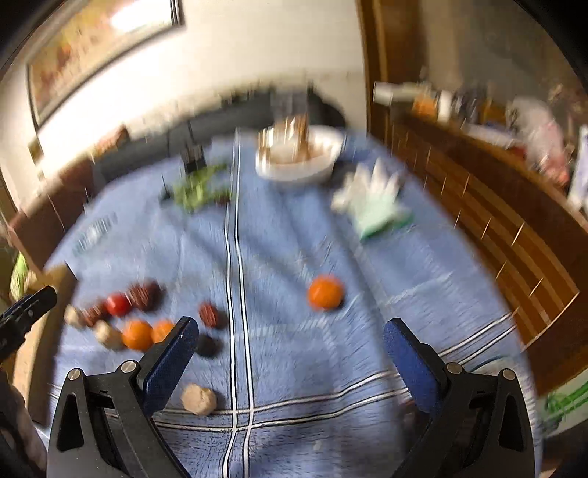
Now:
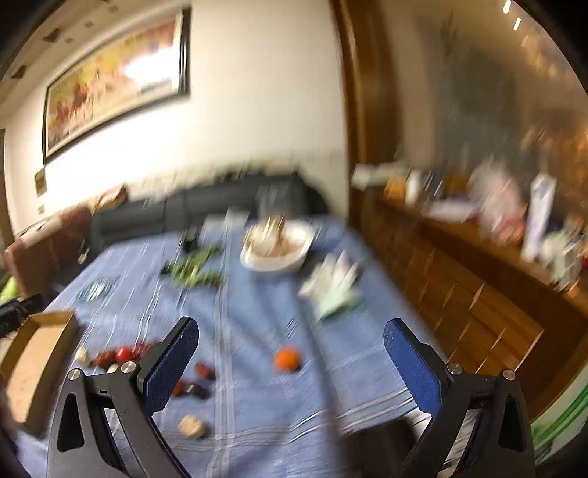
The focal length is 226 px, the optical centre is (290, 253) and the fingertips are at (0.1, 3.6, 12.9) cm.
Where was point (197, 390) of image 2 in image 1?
[204, 343]
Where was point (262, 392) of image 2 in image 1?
[292, 344]
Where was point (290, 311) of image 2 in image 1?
[322, 228]
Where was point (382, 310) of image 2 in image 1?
[434, 231]
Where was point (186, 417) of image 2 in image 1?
[192, 386]
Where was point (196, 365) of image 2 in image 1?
[202, 308]
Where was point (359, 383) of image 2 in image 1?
[420, 328]
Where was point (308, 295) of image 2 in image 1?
[344, 207]
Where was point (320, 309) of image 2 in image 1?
[361, 225]
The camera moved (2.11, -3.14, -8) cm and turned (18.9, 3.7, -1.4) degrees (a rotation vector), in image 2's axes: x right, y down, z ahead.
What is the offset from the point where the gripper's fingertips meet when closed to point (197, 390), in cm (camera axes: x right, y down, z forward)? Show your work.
Same point in image 1: (204, 343)
Lens distortion: too large to triangulate
Estimated depth ≈ 21.5 cm
Right of the camera ≈ -11.1 cm
Down from the camera ≈ 16.1 cm
From the fingertips = (right, down, depth) - fingertips = (-11.1, 16.1, 21.5) - (0.1, 3.6, 12.9) = (-11.2, 12.5, 8.6) cm
Would the fingertips close on that exact spot? no
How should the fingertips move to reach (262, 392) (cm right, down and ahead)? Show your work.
Same point in image 1: (292, 344)
Lens distortion: too large to triangulate
Estimated depth ≈ 22.7 cm
Right of the camera ≈ -3.2 cm
Down from the camera ≈ 16.3 cm
From the fingertips = (right, down, depth) - fingertips = (-3.2, 16.3, 22.7) - (0.1, 3.6, 12.9) = (-3.3, 12.7, 9.8) cm
Would the fingertips close on that exact spot? no
